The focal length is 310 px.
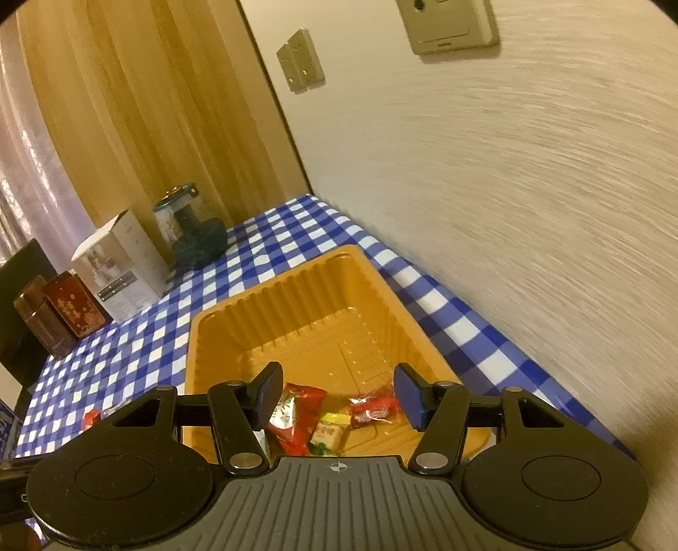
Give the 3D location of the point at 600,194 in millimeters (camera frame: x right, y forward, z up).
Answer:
(144, 123, 54)

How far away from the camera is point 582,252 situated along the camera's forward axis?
0.508 feet

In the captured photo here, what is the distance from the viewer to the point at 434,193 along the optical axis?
29.2 centimetres

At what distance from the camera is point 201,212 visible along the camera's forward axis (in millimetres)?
592

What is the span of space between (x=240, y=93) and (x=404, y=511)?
2.479 ft

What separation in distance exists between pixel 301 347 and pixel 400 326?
147 mm

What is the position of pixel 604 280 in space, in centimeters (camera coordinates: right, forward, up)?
(16.5, 14.4, 0.8)

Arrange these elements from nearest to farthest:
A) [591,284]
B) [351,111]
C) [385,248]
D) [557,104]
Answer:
[557,104] → [591,284] → [351,111] → [385,248]

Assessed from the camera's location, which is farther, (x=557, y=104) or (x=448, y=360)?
(x=448, y=360)

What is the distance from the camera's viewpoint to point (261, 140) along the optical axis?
0.655 metres

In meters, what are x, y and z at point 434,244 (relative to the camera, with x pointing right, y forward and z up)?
(0.109, 0.342, 0.054)

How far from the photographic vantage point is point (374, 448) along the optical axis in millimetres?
240

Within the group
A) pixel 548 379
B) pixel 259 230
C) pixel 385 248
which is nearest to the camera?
pixel 548 379

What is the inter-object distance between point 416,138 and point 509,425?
27.3 centimetres

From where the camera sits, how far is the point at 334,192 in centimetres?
60.5

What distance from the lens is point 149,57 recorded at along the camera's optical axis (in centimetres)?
45.0

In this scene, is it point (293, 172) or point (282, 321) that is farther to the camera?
point (293, 172)

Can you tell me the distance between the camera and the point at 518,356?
25.6 cm

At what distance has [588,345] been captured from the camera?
0.176m

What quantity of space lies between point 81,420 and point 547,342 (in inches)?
25.96

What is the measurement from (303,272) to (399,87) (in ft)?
0.745

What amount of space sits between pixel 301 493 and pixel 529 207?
21.6 centimetres
